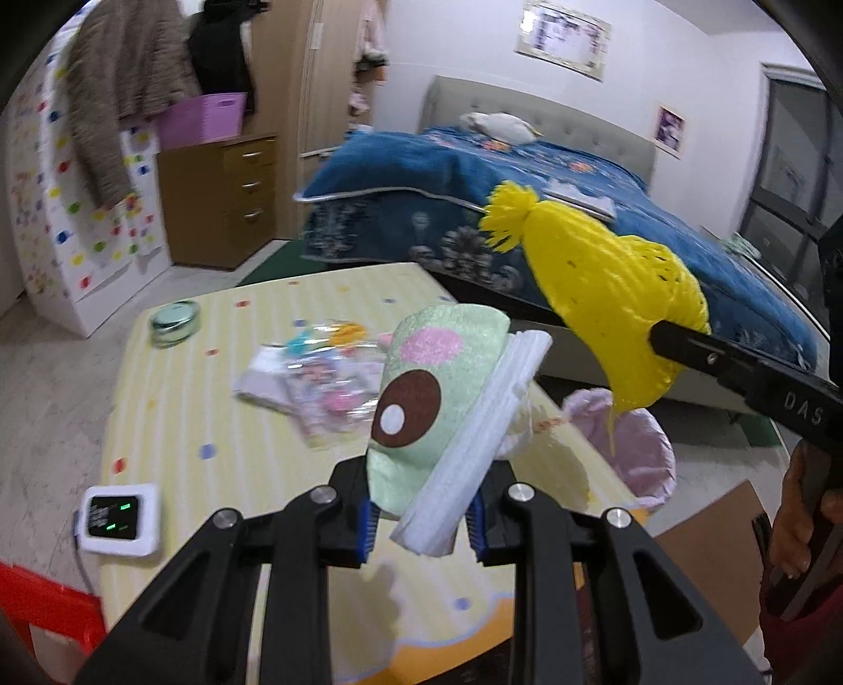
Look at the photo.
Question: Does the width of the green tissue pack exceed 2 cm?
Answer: yes

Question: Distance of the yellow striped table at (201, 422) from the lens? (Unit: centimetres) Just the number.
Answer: 23.7

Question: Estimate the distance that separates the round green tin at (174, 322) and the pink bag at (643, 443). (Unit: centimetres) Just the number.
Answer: 81.2

